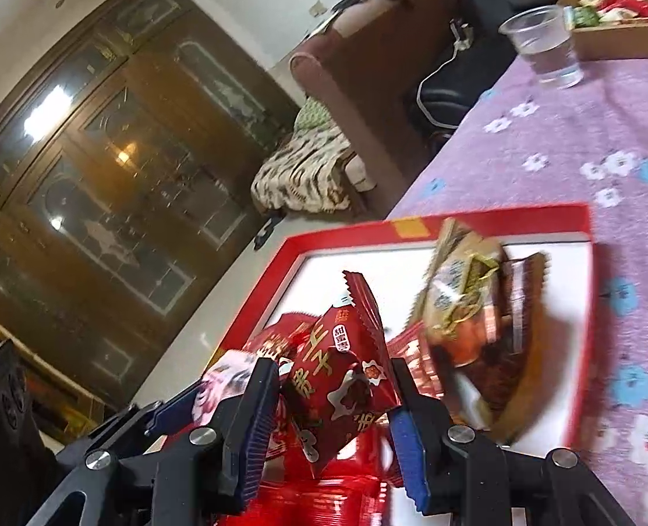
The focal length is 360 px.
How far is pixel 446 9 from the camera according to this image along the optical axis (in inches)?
47.52

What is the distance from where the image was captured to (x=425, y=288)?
7.74 inches

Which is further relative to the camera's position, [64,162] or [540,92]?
[64,162]

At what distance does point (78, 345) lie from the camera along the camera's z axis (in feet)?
8.275

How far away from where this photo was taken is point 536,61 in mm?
272

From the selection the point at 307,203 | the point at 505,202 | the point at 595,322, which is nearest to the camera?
the point at 595,322

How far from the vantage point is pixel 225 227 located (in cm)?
305.6

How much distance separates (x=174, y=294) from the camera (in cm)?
291.3

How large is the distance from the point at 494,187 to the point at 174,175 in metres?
2.946

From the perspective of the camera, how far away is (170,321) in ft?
9.606

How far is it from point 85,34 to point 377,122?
9.241ft

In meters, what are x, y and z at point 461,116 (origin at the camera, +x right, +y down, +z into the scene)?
(0.464, -0.501, 1.080)

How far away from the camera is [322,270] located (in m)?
0.317

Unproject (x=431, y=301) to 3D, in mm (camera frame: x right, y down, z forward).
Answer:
(56, 20, 182)

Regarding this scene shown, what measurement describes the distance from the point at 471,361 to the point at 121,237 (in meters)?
3.035

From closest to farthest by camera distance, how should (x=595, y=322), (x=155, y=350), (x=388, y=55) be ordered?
(x=595, y=322) → (x=388, y=55) → (x=155, y=350)

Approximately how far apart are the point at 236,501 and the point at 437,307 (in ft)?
0.452

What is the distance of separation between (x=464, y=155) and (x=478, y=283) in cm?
18.8

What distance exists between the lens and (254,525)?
0.160 metres

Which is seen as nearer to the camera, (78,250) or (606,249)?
(606,249)

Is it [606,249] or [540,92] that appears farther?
[540,92]

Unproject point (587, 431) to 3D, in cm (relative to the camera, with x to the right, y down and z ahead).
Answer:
(11.4, 7.1, 11.0)

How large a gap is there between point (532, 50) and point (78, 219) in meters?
3.079
